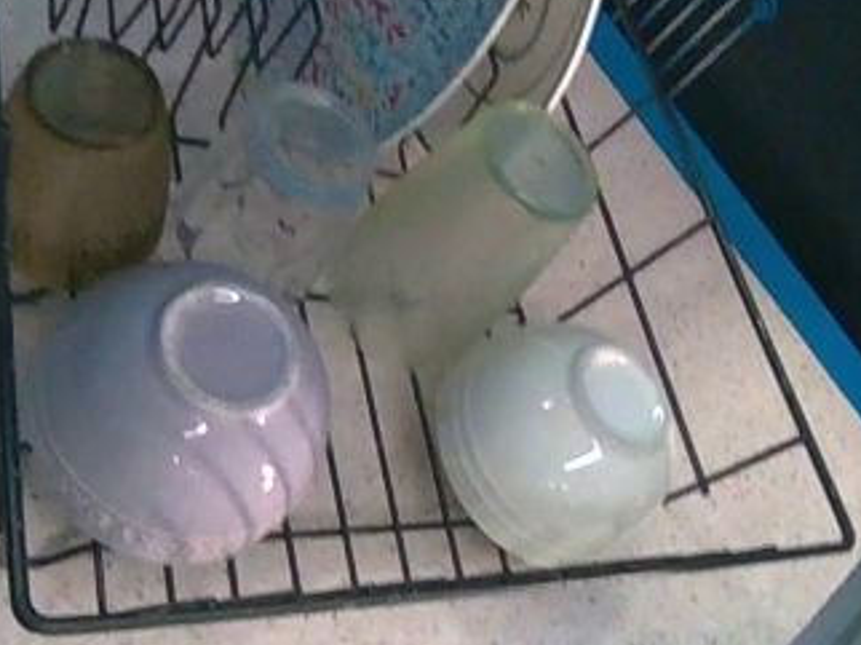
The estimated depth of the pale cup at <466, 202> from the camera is 40 centimetres.
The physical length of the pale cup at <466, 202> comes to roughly 13 centimetres.
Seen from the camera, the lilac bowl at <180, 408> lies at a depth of 34 centimetres.
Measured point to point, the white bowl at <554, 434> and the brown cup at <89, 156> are 21 centimetres apart.
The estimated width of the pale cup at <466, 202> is 7 centimetres.
